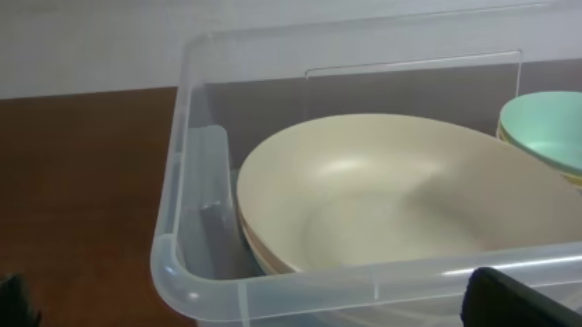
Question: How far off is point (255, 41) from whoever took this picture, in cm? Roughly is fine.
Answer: It's roughly 36 cm from the lens.

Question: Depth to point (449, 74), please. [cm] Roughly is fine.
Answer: Its depth is about 41 cm.

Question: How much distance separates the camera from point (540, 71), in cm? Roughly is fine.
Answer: It's roughly 42 cm from the lens.

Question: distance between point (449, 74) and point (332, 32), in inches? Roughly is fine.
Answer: My estimate is 5 in.

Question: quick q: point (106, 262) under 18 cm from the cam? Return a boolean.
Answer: False

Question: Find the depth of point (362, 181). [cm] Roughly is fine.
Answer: Looks like 35 cm.

